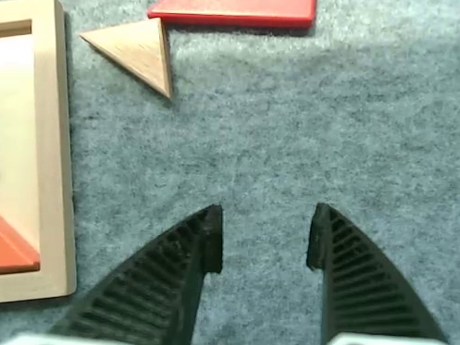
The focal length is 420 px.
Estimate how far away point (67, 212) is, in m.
0.165
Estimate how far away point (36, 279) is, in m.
0.158
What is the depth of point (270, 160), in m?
0.168
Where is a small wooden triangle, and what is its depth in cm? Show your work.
Pixel: (136, 46)
Opposite edges: (125, 67), (158, 18)
Size in pixels = √((158 - 125)² + (67 - 18)²) = 59 px
True size ≈ 2.4 cm
Distance from the camera = focal length · true size / size in pixels = 420 · 2.4 / 59 = 17.1 cm
